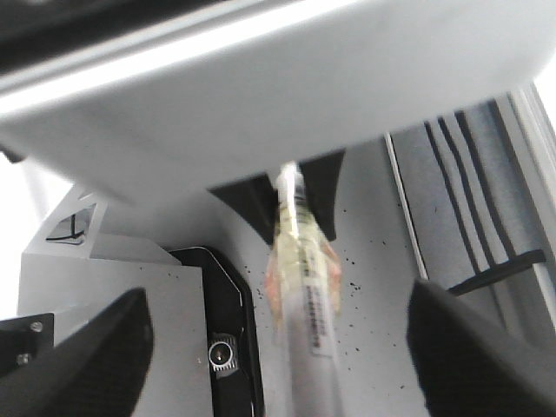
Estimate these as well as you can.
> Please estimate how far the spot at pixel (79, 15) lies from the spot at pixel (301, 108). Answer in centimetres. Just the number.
3.5
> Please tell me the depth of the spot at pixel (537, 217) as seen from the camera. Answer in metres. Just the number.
0.375
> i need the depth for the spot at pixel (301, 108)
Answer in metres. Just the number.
0.067
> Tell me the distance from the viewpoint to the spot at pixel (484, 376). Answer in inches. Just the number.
2.9
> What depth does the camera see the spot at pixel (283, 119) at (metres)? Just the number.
0.069
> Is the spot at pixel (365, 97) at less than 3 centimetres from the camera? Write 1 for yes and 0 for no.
0
